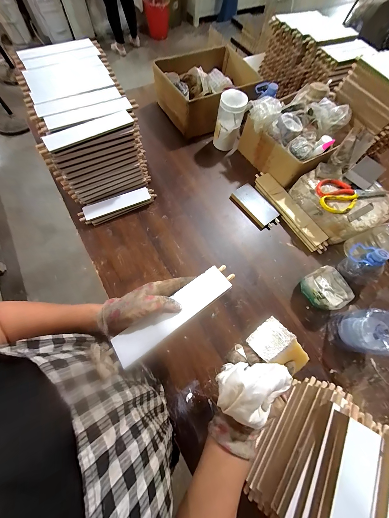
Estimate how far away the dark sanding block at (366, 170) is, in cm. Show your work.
Endpoints: (353, 184), (376, 161)
Actual size: about 9.4 cm
Apparent size = sqrt((376 - 353)^2 + (184 - 161)^2) = 33 px
Focal length: about 180 px
Distance from the camera = focal length * actual size / apparent size = 180 * 9.4 / 33 = 51.3 cm
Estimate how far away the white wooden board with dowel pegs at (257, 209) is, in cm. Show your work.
Endpoints: (240, 186), (277, 223)
Actual size: about 17.1 cm
Apparent size = sqrt((277 - 240)^2 + (223 - 186)^2) = 52 px
Distance from the camera = focal length * actual size / apparent size = 180 * 17.1 / 52 = 59.2 cm
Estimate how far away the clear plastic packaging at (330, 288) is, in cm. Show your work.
Endpoints: (312, 272), (341, 309)
Actual size: about 12.4 cm
Apparent size = sqrt((341 - 312)^2 + (309 - 272)^2) = 47 px
Distance from the camera = focal length * actual size / apparent size = 180 * 12.4 / 47 = 47.5 cm
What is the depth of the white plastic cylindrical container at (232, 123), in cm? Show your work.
Endpoints: (236, 88), (224, 151)
Actual size: about 21.9 cm
Apparent size = sqrt((236 - 224)^2 + (151 - 88)^2) = 64 px
Distance from the camera = focal length * actual size / apparent size = 180 * 21.9 / 64 = 61.6 cm
